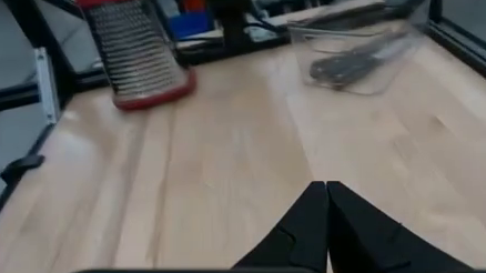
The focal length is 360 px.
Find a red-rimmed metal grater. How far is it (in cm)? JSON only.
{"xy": [150, 81], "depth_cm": 63.3}
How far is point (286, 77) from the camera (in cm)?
66.0
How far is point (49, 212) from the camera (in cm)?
46.9
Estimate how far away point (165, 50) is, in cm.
62.6
